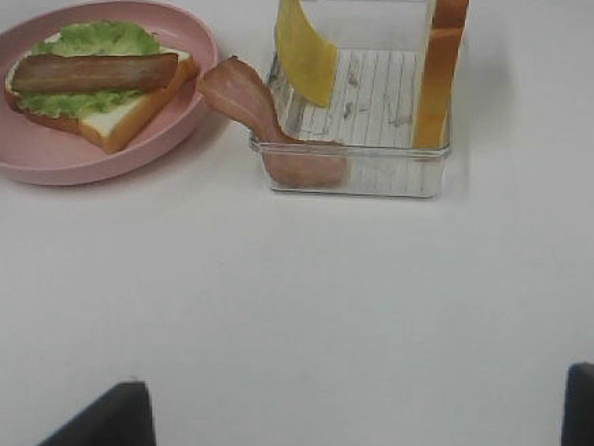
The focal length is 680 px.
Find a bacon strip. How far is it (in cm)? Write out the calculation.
Location: (46, 74)
Edge pixels: (14, 73), (174, 72)
Apparent size = sqrt((174 - 14)^2 + (73 - 72)^2) = 160 px
Actual size: about 12.6 cm
Distance = focal length * actual size / apparent size = 680 * 12.6 / 160 = 53.5 cm
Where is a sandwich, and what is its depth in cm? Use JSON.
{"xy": [95, 80], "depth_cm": 51.7}
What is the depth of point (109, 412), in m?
0.10
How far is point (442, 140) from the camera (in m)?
0.46
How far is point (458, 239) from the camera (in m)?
0.45
